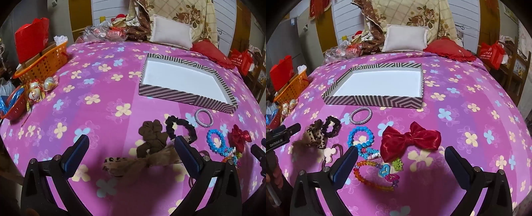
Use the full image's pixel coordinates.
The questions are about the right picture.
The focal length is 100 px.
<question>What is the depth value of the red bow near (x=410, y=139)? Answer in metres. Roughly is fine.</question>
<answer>About 0.18 metres.</answer>
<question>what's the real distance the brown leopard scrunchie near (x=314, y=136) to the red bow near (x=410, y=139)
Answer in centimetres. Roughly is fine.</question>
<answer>About 22 centimetres.</answer>
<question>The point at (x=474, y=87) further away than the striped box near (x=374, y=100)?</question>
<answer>Yes.</answer>
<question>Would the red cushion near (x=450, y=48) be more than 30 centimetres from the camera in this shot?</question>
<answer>Yes.</answer>
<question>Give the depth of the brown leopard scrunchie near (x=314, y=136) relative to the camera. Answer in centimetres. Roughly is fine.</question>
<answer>About 18 centimetres.</answer>
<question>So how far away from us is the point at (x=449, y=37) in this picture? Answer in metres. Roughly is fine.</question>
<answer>About 0.69 metres.</answer>
